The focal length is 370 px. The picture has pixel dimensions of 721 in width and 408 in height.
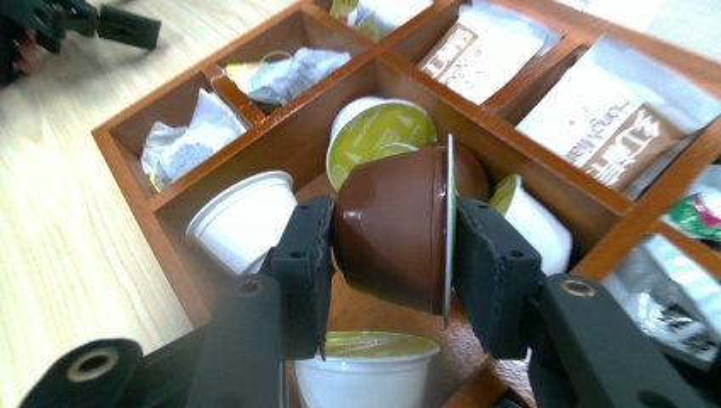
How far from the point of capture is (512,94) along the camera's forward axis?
0.486 ft

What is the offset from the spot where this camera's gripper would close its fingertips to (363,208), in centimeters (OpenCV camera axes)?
(-0.8, -0.5, -2.0)

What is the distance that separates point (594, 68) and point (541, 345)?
0.130 metres

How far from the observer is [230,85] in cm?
17.8

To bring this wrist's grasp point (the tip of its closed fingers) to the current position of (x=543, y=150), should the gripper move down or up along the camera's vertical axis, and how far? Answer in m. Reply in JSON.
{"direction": "up", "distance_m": 0.026}

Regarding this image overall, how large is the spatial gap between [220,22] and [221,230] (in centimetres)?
23.4

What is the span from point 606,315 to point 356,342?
0.255ft

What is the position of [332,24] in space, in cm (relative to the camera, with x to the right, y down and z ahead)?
(-1.4, -9.3, 19.2)

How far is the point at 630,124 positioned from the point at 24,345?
29.5cm

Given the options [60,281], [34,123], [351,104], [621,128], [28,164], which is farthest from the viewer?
[34,123]

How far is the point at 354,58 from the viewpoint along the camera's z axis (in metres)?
0.175

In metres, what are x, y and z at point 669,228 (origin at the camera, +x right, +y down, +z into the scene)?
(0.093, 0.008, 0.110)

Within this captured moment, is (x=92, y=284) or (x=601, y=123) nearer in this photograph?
(x=601, y=123)

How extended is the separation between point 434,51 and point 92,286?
217 mm

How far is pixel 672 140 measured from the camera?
139 mm

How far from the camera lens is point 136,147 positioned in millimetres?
190

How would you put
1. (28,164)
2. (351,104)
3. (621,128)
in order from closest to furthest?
(621,128), (351,104), (28,164)

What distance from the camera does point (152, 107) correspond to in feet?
0.605

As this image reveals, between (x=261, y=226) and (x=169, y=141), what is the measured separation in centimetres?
8.6

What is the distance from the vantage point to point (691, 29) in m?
0.213

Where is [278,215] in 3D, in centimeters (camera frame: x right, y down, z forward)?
(-3.3, 0.5, 15.1)

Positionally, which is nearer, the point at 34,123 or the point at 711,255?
the point at 711,255

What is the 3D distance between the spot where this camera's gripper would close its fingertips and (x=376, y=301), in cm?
6.6

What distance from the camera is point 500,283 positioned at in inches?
2.77

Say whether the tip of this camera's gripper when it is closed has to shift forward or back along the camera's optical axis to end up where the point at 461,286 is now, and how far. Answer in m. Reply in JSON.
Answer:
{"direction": "back", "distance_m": 0.023}

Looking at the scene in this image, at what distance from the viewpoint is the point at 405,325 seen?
0.159 metres

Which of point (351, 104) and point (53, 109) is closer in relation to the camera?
point (351, 104)
